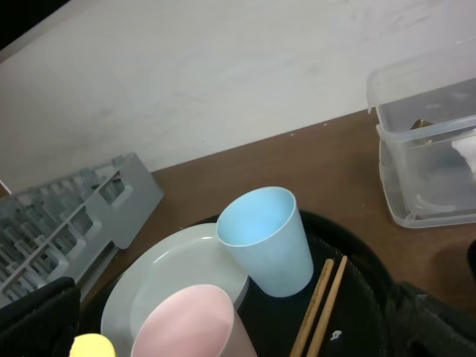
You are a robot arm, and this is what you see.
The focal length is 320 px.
> Give the horizontal offset in the image from the fingertips to the light-blue cup.
[A] left: 2.7 centimetres
[B] right: 2.7 centimetres
B
> Give the horizontal offset in the image from the fingertips to the plate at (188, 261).
[A] left: 5.6 centimetres
[B] right: 5.6 centimetres
A
> Distance from the jaw tips to the plate along the approach axis?
[A] 46.1 centimetres
[B] 25.9 centimetres
B
